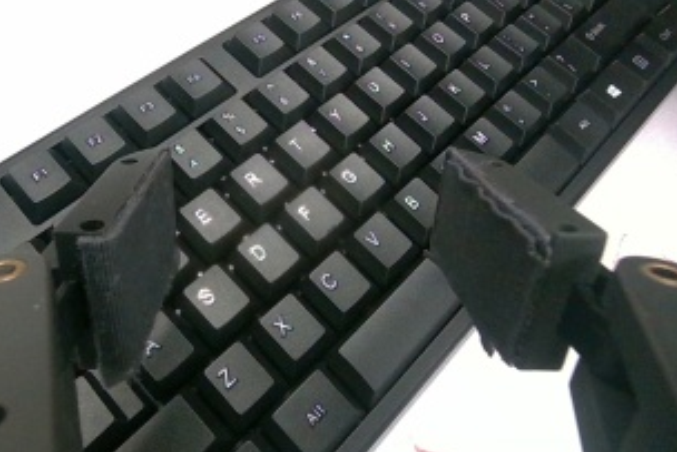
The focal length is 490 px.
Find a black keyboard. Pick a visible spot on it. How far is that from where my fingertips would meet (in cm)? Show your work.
Where the fingertips would meet: at (295, 208), depth ≈ 10.8 cm
Black keyboard: at (515, 61), depth ≈ 18.0 cm
Ahead = object depth − fingertip depth = 18.0 − 10.8 = 7.2 cm
Right of the fingertips ≈ 8.6 cm
Down from the fingertips ≈ -5.9 cm
Distance = √(ahead² + right² + down²) = √(7.2² + 8.6² + (-5.9)²) = 12.7 cm
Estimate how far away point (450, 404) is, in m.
0.14
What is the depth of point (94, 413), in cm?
11.2
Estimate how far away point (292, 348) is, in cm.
12.4
